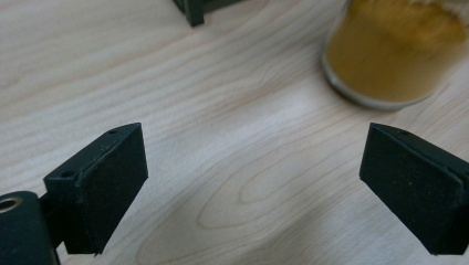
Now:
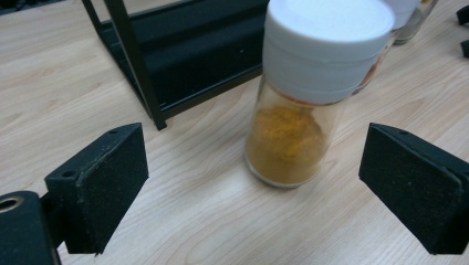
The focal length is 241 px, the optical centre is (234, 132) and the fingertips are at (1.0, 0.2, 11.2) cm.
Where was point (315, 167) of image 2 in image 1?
[436, 80]
